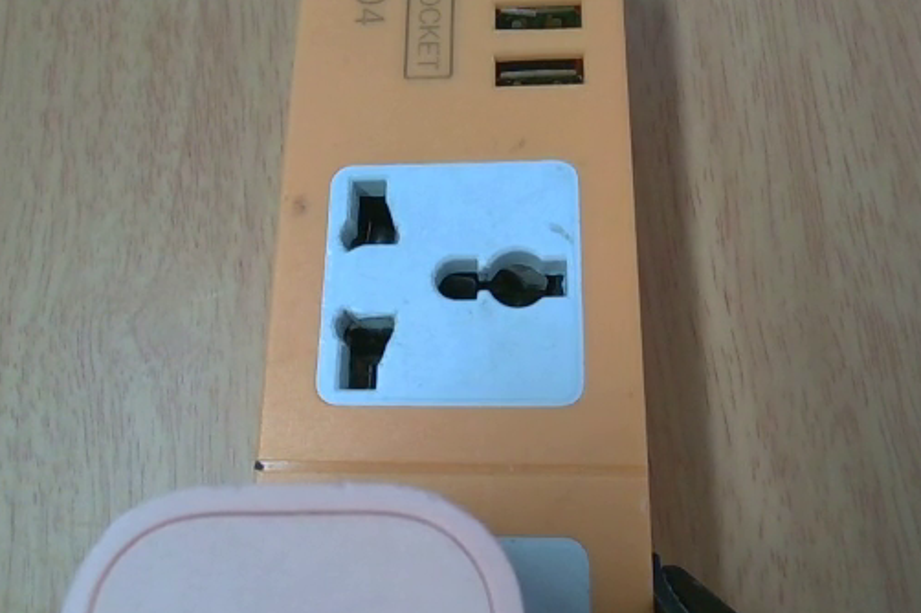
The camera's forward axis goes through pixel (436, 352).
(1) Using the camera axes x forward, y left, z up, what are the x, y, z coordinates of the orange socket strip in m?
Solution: (0.104, -0.004, 0.045)
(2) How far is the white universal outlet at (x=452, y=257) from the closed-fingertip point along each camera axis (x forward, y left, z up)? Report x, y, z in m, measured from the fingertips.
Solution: (0.000, -0.001, 0.046)
